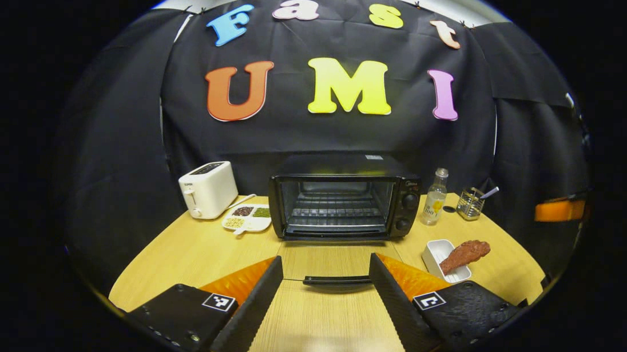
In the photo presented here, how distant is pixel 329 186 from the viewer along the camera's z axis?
1.877ft

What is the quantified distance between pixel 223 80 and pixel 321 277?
79.5 centimetres

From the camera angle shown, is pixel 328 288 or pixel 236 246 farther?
pixel 236 246

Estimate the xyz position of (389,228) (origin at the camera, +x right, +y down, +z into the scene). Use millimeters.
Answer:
(172, 137, 375)

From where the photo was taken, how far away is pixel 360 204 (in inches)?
20.04

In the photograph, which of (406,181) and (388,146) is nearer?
(406,181)

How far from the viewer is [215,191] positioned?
19.37 inches

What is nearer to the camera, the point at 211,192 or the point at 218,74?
the point at 211,192

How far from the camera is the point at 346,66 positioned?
589mm

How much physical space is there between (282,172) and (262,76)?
50.1cm

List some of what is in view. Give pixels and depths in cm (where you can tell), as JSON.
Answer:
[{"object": "spoon", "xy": [491, 192]}, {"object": "small bottle", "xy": [433, 205], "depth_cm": 40.7}, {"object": "small white dish", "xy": [437, 255]}, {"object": "white toaster", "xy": [208, 189], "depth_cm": 45.9}, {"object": "black electric oven", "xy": [344, 198], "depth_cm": 54.6}]

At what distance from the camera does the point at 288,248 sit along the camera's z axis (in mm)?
387

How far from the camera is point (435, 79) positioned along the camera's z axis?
1.822 feet

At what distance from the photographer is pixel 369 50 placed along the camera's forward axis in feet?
1.845

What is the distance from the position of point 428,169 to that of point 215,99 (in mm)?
948

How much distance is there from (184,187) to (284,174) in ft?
1.068

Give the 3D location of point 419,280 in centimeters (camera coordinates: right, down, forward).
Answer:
(6.5, 7.5, 8.2)
